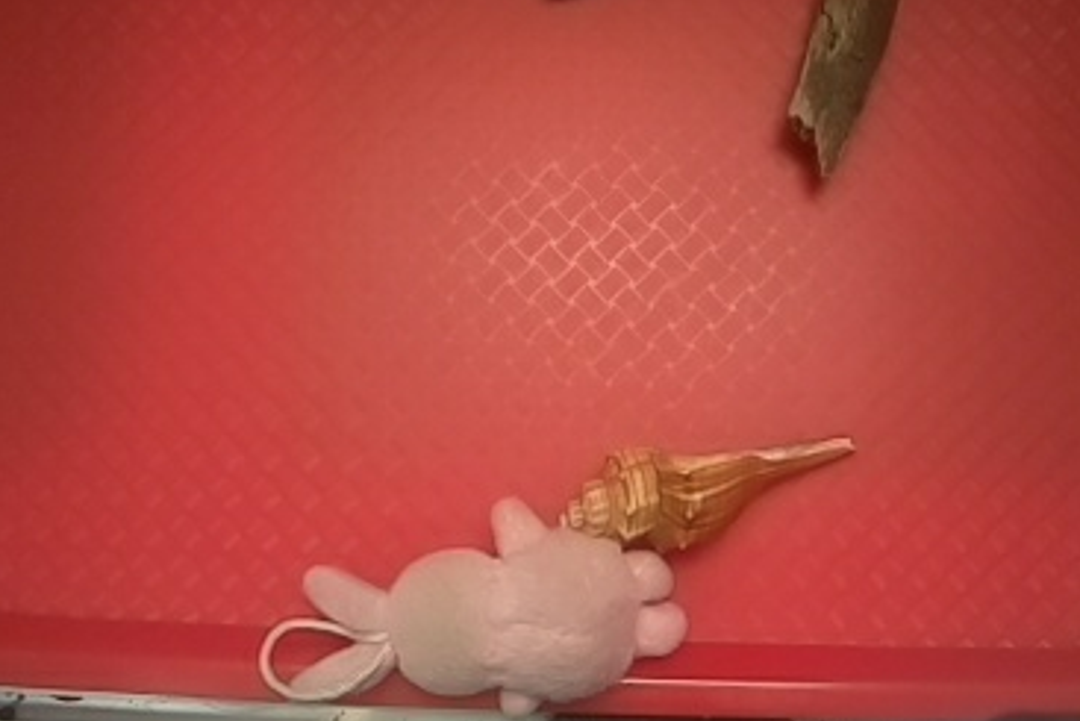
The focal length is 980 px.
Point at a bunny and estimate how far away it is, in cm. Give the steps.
Location: (534, 625)
Edge pixels: (281, 692), (660, 556)
Span in the image = sqrt((660 - 281)^2 + (692 - 556)^2) = 403 px
Real span ≈ 11.0 cm
Depth = focal length * real span / span in the image = 980 * 11.0 / 403 = 26.7 cm
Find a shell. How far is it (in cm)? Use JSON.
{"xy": [666, 501], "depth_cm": 25.7}
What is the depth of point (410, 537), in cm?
28.4
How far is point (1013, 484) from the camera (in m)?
0.282
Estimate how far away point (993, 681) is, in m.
0.267
